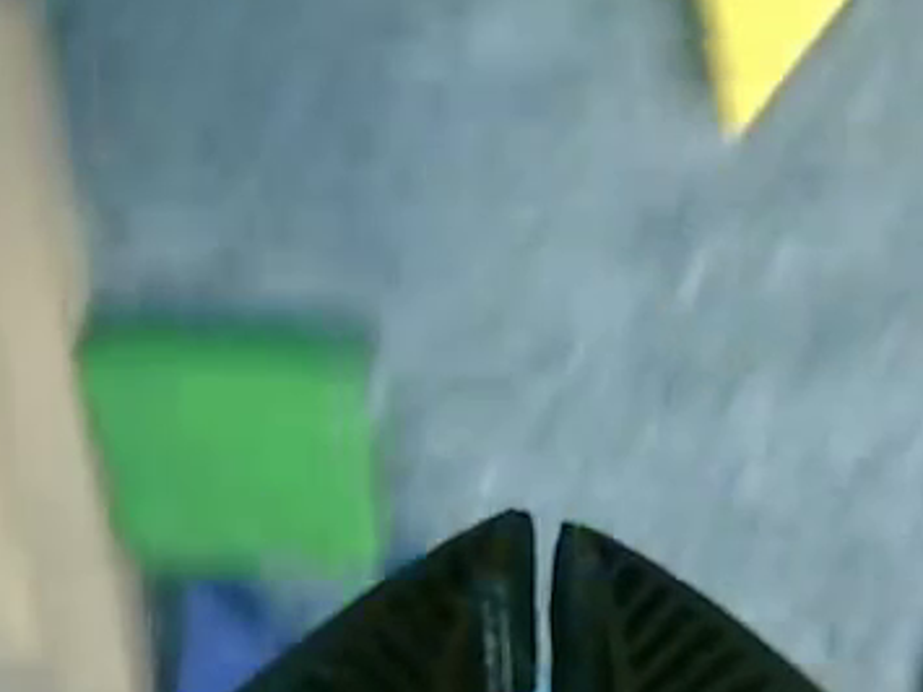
**To keep the green square in the shot while discarding one half, left or right, which half goes?**
right

**If the green square slid sideways at a constant speed, which way, left or right, would get it out of the photo sooner?**
left

